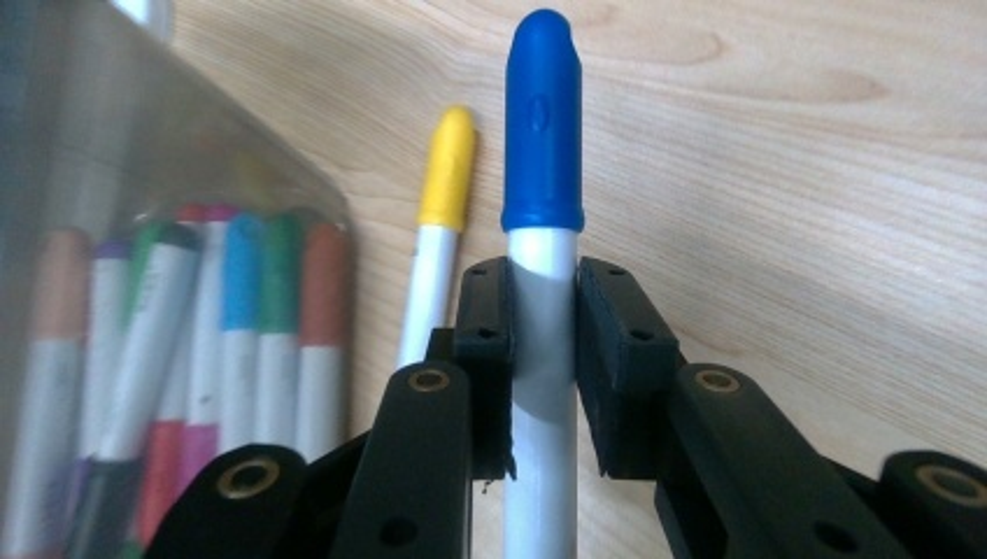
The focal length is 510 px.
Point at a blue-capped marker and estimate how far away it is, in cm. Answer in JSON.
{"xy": [543, 192], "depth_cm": 9.9}
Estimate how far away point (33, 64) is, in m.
0.083
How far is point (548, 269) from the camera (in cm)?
9.8
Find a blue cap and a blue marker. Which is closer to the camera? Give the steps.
Blue cap: at (543, 157), depth ≈ 10.0 cm
Blue marker: at (238, 352), depth ≈ 19.0 cm
Comparison: 10.0 < 19.0
Closer to the camera: blue cap
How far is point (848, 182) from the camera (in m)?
0.157
